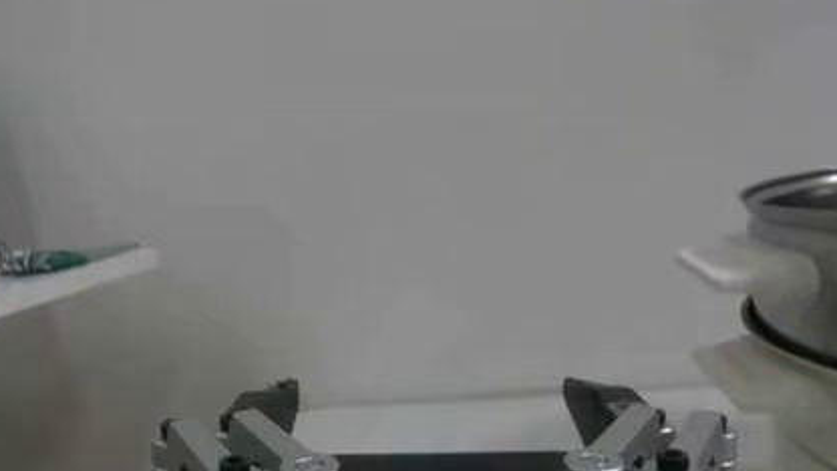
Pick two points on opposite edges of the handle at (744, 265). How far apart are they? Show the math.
True size: about 6.3 cm
Opposite edges: (685, 265), (815, 265)
Apparent size = 815 - 685 = 130 px
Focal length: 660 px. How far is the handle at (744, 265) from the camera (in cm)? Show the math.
Distance = focal length * true size / apparent size = 660 * 6.3 / 130 = 32.0 cm
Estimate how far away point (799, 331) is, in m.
0.319
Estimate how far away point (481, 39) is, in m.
0.676
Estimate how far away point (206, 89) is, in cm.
75.5
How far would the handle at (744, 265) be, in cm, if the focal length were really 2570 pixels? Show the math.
Distance = focal length * true size / apparent size = 2570 * 6.3 / 130 = 124.5 cm
